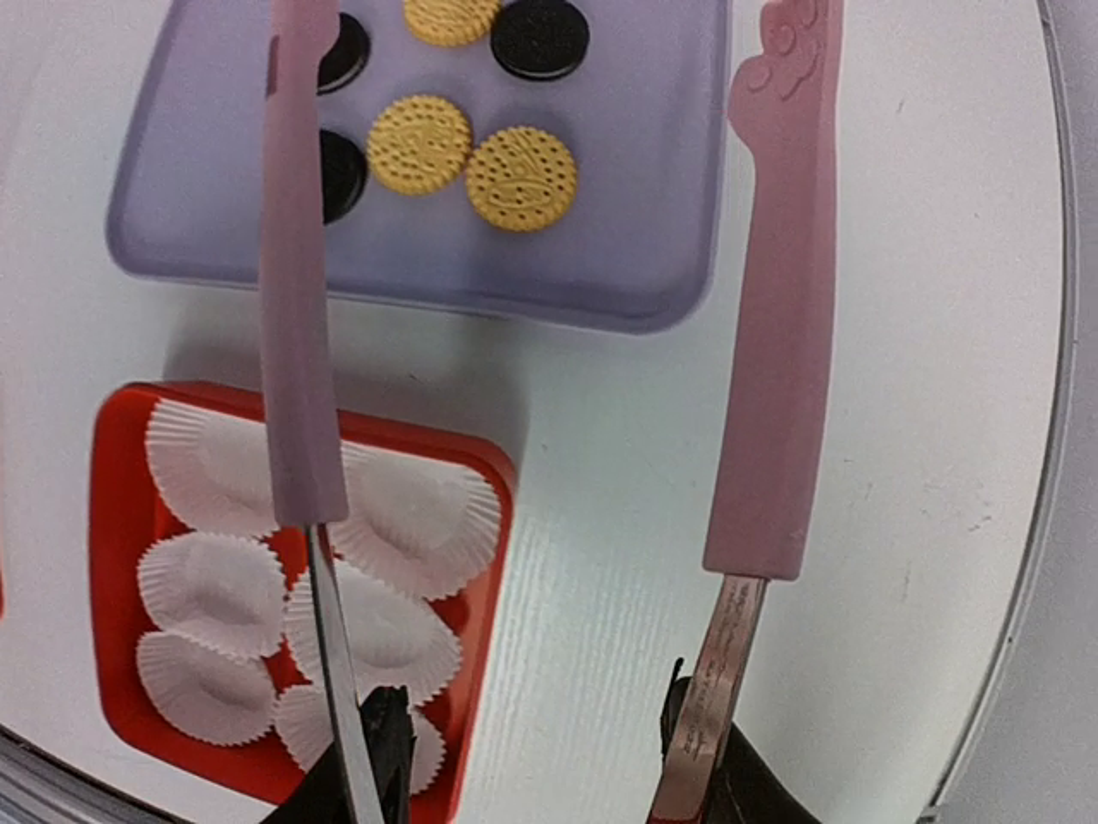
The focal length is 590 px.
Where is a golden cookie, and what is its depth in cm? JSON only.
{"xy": [520, 175], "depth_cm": 24.0}
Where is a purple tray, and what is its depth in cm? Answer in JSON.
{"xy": [627, 261], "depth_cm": 25.3}
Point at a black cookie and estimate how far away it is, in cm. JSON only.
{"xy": [539, 35], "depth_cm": 23.7}
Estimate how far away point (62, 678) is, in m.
0.270
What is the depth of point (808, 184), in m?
0.074
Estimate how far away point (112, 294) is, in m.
0.255
